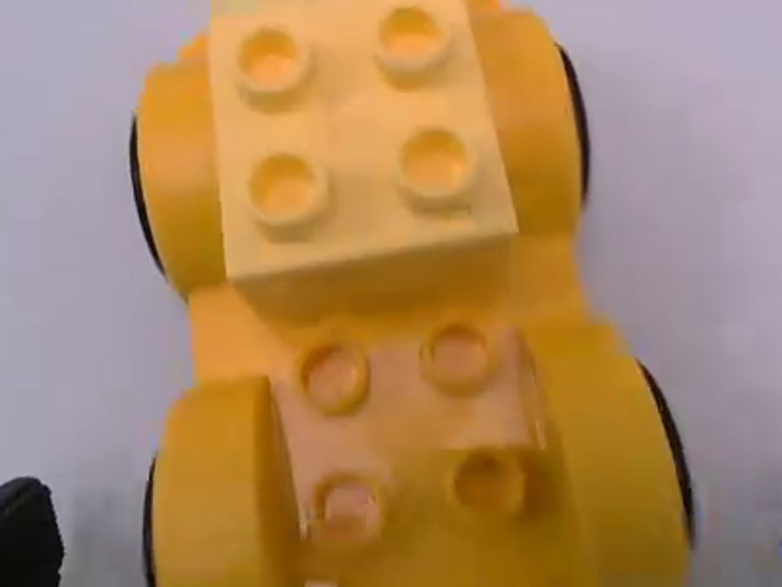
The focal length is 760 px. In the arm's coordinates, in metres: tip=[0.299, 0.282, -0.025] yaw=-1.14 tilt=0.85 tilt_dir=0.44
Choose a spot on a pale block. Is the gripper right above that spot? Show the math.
Pale block: pixel (362, 115)
Spot straight below the gripper: (420, 520)
Gap right in the picture ≈ -0.006 m
Gap up in the picture ≈ 0.044 m
Picture right, in the arm's axes = (cos(yaw), sin(yaw)) = (cos(-1.14), sin(-1.14)) = (0.418, -0.909)
Picture up, in the arm's axes = (-sin(yaw), cos(yaw)) = (0.909, 0.418)
Move = gap right × picture right + gap up × picture up = -0.006 × (0.418, -0.909) + 0.044 × (0.909, 0.418) = (0.037, 0.024) m
New position = tip + move = (0.299, 0.282) + (0.037, 0.024) = (0.336, 0.306) m
Length of the move = √(0.037² + 0.024²) = 0.044 m
Lined up (within 0.02 m)? 0.044 ≥ 0.02, so no
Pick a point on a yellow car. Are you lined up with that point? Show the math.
Yellow car: pixel (393, 285)
Spot straight below the gripper: (420, 520)
Gap right in the picture ≈ -0.003 m
Gap up in the picture ≈ 0.025 m
Picture right, in the arm's axes = (cos(yaw), sin(yaw)) = (cos(-1.14), sin(-1.14)) = (0.418, -0.909)
Picture up, in the arm's axes = (-sin(yaw), cos(yaw)) = (0.909, 0.418)
Move = gap right × picture right + gap up × picture up = -0.003 × (0.418, -0.909) + 0.025 × (0.909, 0.418) = (0.021, 0.013) m
New position = tip + move = (0.299, 0.282) + (0.021, 0.013) = (0.320, 0.295) m
Length of the move = √(0.021² + 0.013²) = 0.025 m
Lined up (within 0.02 m)? 0.025 ≥ 0.02, so no
